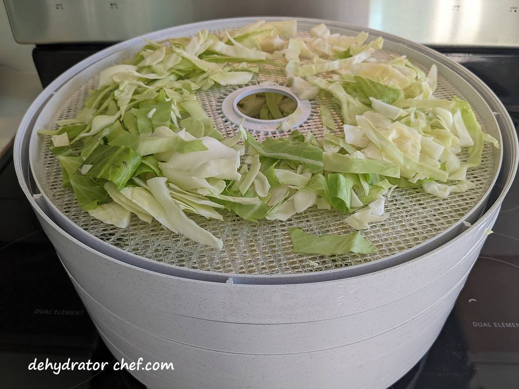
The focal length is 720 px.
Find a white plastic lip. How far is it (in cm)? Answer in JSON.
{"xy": [261, 123], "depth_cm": 53.2}
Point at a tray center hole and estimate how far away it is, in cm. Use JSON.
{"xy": [266, 105], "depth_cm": 59.9}
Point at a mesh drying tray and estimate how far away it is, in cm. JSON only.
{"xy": [274, 235], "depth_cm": 46.1}
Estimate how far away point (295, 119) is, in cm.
53.3
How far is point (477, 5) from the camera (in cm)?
70.3
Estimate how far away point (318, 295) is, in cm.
41.9
